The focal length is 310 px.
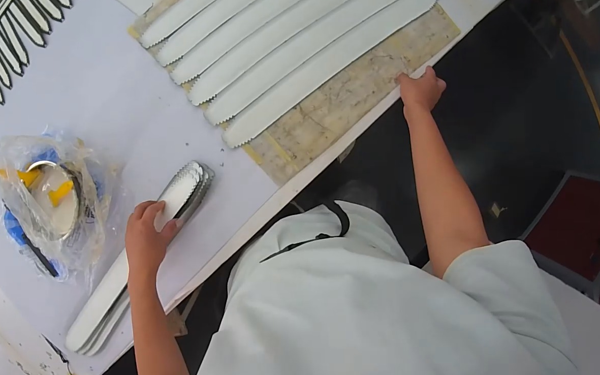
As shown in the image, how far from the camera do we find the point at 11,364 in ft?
1.804

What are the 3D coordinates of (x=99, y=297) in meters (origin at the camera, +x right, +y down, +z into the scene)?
(-0.440, 0.238, 0.560)

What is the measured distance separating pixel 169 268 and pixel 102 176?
0.235m

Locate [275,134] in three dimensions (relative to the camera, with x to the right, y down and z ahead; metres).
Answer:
(-0.045, -0.099, 0.580)

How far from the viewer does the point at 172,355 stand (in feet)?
1.360

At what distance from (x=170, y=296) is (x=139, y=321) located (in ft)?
0.614

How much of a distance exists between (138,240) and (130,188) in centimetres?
15.1

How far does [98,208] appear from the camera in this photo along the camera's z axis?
19.66 inches

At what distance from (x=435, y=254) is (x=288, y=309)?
8.02 inches

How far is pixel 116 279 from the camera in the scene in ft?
1.842

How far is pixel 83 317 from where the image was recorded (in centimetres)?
55.9

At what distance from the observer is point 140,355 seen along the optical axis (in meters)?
0.386

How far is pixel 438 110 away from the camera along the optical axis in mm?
1553

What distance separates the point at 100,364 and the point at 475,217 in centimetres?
87.2

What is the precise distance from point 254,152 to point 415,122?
0.295 m

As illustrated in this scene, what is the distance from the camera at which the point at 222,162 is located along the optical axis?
0.578 m

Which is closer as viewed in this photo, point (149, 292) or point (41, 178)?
point (149, 292)

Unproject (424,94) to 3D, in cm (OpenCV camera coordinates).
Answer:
(22.2, -16.6, 50.6)

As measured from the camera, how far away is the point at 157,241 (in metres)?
0.484
